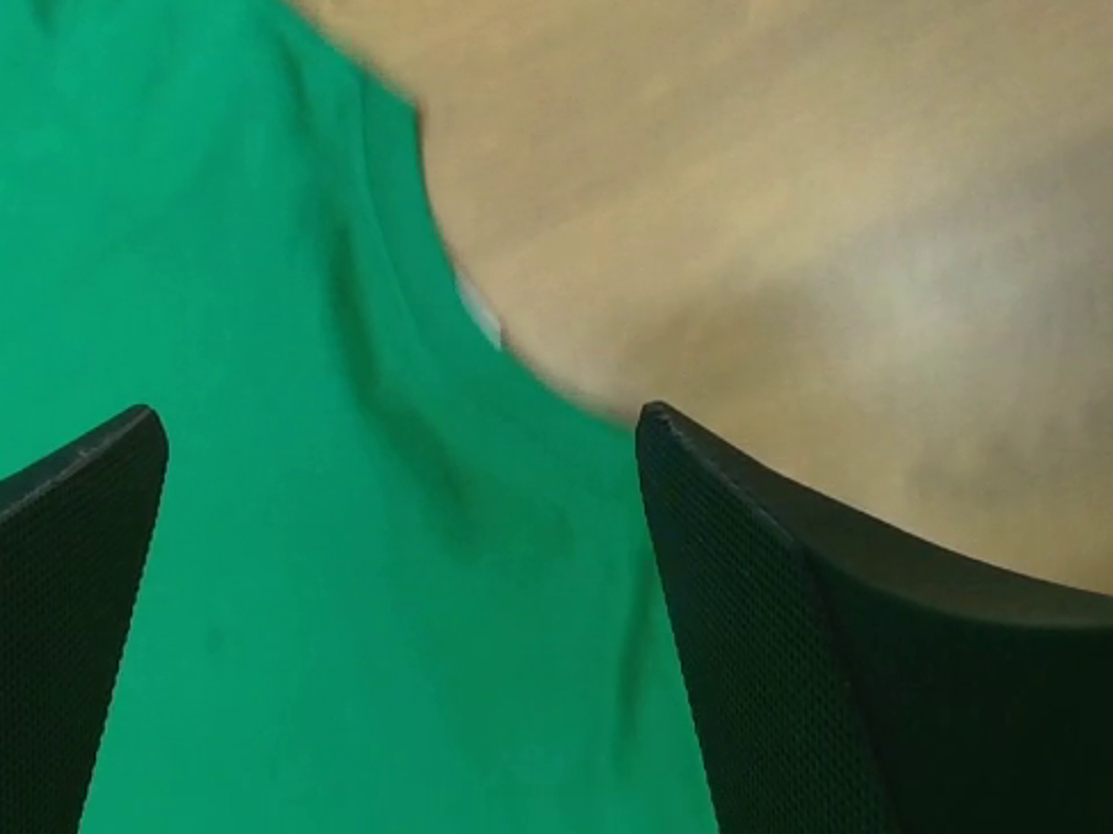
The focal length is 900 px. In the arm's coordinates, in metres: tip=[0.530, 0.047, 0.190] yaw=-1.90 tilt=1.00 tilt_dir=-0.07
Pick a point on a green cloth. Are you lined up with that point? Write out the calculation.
Green cloth: at (138, 190)
Going straight down, the gripper lands at: (604, 398)
Offset right in the picture ≈ -0.188 m
Offset up in the picture ≈ 0.088 m
Picture right, in the arm's axes = (cos(yaw), sin(yaw)) = (cos(-1.90), sin(-1.90)) = (-0.323, -0.946)
Picture up, in the arm's axes = (-sin(yaw), cos(yaw)) = (0.946, -0.323)
Move = offset right × picture right + offset up × picture up = -0.188 × (-0.323, -0.946) + 0.088 × (0.946, -0.323) = (0.144, 0.149) m
New position = tip + move = (0.530, 0.047) + (0.144, 0.149) = (0.674, 0.196) m
Distance to move = √(0.144² + 0.149²) = 0.207 m
Lined up (within 0.02 m)? 0.207 ≥ 0.02, so no
